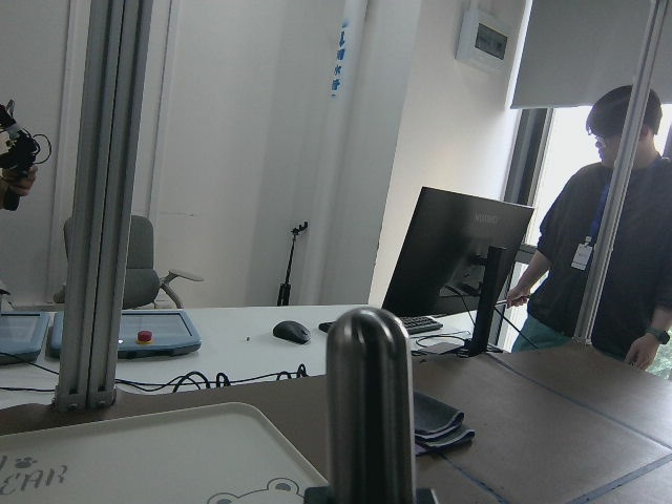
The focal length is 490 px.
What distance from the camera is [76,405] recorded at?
60.2 cm

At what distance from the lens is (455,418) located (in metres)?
0.712

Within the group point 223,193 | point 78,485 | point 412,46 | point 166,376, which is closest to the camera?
point 78,485

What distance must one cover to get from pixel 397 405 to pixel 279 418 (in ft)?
1.975

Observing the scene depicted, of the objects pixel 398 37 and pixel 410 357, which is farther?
pixel 398 37

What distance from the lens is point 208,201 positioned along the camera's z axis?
8.902 ft

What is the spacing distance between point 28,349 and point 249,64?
2135mm

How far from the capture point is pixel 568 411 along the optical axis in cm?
87.1

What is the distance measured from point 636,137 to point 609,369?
1.931 ft

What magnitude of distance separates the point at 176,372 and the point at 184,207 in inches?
70.66

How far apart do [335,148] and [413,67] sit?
606 millimetres

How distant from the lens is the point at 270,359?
3.762ft

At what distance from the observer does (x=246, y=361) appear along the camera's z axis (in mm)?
1109

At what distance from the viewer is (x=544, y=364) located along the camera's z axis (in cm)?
110.9

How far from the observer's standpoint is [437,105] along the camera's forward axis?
2612 mm

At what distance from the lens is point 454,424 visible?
0.706 m

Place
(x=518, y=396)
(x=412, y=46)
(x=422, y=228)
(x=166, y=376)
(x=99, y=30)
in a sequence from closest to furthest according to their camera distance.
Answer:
(x=99, y=30)
(x=518, y=396)
(x=166, y=376)
(x=422, y=228)
(x=412, y=46)

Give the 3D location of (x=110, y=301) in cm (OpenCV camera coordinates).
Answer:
(-27.8, 5.8, 60.1)

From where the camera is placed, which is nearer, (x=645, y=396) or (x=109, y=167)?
(x=109, y=167)

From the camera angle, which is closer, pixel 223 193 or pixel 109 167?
pixel 109 167

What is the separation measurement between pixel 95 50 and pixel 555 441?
2.677 ft

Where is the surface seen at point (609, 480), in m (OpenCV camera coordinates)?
(0.368, 0.304, 0.655)

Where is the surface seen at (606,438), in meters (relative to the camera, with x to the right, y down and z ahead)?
(0.435, 0.296, 0.784)
